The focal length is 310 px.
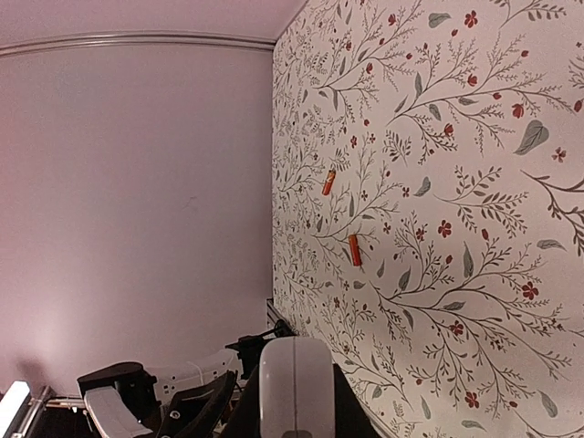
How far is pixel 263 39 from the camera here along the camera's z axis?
0.774 m

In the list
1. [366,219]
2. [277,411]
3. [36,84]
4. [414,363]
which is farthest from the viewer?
[36,84]

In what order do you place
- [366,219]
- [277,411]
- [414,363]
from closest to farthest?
[277,411] → [414,363] → [366,219]

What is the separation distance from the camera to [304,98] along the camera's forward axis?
57.8 centimetres

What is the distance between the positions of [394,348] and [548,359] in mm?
201

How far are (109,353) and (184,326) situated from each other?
9.65 inches

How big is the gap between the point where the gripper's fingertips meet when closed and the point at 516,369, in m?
0.214

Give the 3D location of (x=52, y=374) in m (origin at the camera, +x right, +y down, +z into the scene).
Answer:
(-0.711, 0.463, 0.645)

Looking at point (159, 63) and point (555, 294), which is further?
point (159, 63)

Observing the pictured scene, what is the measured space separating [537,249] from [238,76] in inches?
31.88

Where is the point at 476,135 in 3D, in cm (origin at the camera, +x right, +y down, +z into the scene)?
(15.7, -7.1, 23.0)

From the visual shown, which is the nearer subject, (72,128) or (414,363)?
(414,363)

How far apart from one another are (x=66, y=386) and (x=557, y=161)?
1.134 m

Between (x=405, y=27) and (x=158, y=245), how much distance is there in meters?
0.719

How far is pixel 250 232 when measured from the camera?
2.735 ft

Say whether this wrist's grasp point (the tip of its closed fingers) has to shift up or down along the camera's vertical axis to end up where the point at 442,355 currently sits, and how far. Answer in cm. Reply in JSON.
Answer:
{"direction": "down", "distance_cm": 8.6}

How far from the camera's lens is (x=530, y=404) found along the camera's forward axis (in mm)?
166

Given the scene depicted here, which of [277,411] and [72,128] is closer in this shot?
[277,411]

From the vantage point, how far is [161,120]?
0.728 metres

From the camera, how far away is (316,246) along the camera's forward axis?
551mm

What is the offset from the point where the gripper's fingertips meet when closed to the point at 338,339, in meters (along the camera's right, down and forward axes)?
(0.072, 0.145, 0.383)

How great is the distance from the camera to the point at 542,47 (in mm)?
154

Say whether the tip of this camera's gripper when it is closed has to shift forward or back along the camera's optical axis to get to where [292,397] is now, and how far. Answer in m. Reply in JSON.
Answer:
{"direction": "back", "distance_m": 0.028}

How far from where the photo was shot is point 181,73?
736 mm

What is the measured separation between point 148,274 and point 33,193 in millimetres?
388

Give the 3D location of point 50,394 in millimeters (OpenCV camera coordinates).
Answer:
(-735, 536, 635)

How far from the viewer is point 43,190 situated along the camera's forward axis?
0.625 meters
